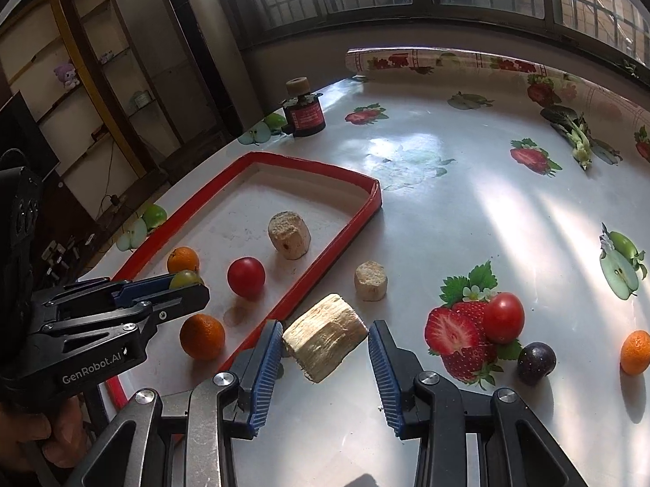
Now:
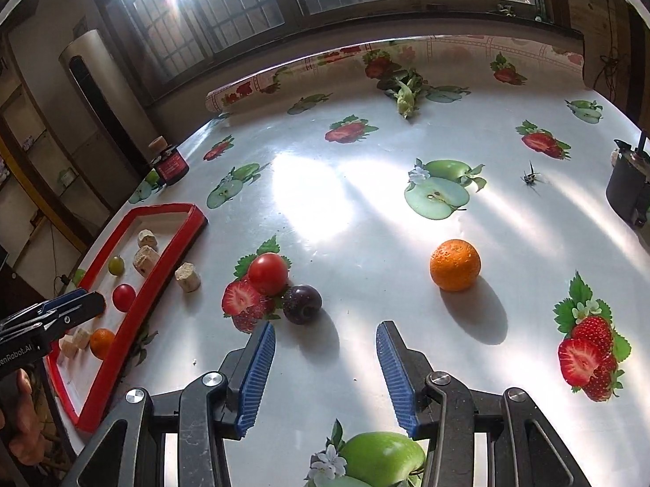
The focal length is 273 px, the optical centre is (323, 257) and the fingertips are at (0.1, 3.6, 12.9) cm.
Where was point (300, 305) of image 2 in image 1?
[544, 368]
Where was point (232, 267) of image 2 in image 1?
[436, 286]
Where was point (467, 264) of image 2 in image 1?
out of view
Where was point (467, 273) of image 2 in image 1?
[646, 364]
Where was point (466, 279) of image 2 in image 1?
[643, 368]
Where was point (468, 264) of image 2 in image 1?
out of view
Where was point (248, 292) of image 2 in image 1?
[463, 328]
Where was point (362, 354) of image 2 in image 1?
[568, 422]
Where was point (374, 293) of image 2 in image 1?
[584, 362]
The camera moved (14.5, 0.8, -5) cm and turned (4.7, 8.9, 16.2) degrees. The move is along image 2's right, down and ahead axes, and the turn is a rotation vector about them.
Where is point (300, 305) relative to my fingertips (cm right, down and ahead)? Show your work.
In image 1: (544, 368)
Lens distortion: too large to triangulate
Depth ~ 17.8 cm
Right of the camera = (x - centre x) * depth / focal length = (300 - 323) * 17.8 / 273 = -1.5 cm
Down from the camera = (y - centre y) * depth / focal length = (305 - 257) * 17.8 / 273 = 3.1 cm
From the fingertips = (right, down, depth) - fingertips = (-1.5, 3.1, 17.8) - (0.1, 3.6, 12.9) = (-1.6, -0.5, 4.9) cm
Between the fingers? no
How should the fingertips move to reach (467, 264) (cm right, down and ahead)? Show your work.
In image 1: out of view, so can't triangulate
Depth ~ 15.1 cm
Right of the camera ~ 8.8 cm
Down from the camera ~ 0.5 cm
From the fingertips = (right, down, depth) - fingertips = (8.8, 0.5, 15.1) - (0.1, 3.6, 12.9) = (8.7, -3.1, 2.2) cm
Between the fingers? no
